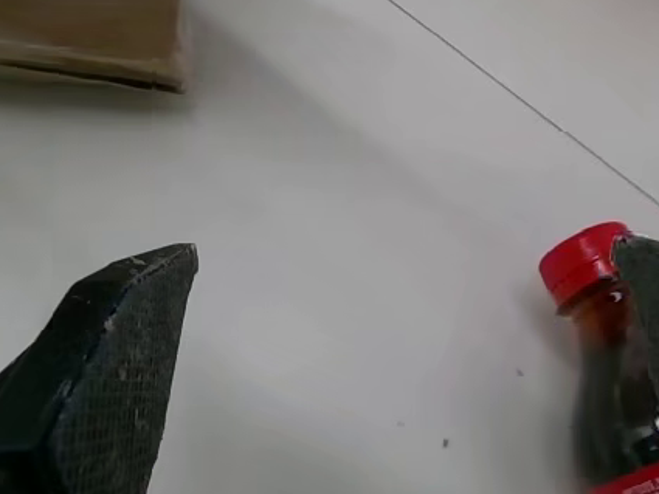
> How far is the bottle @ (630, 454) from me, looking through this camera? No need to be exact.
Around 14 centimeters.
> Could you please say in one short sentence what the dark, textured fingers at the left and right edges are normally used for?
They are normally used for gripping and holding objects.
> If I'm looking through this camera, how far away is pixel (411, 451)? No need to be exact.
Roughly 15 centimeters from the viewpoint.
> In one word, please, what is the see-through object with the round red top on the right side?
Bottle
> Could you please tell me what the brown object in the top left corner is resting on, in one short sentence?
The brown object is resting on a white surface.
